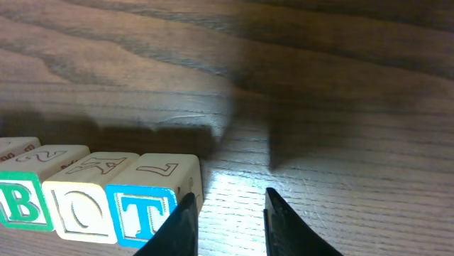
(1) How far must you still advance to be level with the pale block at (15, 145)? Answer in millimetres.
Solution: Still 29 millimetres.
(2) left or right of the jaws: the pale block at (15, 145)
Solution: For the pale block at (15, 145), it's left.
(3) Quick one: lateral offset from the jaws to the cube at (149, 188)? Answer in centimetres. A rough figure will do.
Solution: Close to 3 centimetres to the left.
